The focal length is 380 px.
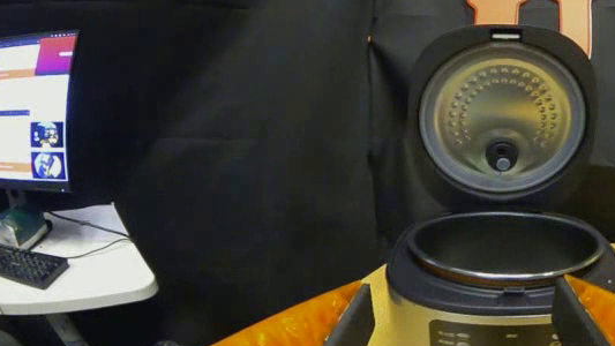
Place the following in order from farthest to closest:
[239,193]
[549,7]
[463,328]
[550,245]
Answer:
[239,193]
[549,7]
[550,245]
[463,328]

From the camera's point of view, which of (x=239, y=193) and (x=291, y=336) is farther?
(x=239, y=193)

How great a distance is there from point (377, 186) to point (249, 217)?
0.35 meters

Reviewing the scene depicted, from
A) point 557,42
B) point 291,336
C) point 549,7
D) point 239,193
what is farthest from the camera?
point 239,193

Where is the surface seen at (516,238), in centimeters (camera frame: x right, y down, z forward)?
(22.9, 9.1, 36.1)

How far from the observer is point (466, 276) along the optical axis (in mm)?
250

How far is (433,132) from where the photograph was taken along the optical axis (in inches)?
16.05

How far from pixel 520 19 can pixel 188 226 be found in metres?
0.93

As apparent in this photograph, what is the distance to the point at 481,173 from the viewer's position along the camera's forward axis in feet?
1.33

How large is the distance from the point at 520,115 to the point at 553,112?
0.04 m

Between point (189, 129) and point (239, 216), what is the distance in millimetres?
248

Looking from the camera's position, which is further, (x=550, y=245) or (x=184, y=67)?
(x=184, y=67)

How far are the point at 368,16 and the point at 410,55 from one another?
19.8 cm

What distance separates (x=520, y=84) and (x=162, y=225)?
2.609ft

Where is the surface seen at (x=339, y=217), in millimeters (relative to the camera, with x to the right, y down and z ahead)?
(80, 130, 956)

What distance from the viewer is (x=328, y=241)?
0.95m

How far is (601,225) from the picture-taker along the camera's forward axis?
0.55 metres

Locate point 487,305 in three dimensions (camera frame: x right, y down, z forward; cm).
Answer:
(11.5, 11.0, 22.1)

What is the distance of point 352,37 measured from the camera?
35.36 inches

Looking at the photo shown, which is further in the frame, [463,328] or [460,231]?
[460,231]

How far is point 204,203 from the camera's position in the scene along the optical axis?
84.3cm

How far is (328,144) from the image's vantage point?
92.0 centimetres

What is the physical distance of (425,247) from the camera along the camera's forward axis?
1.126ft
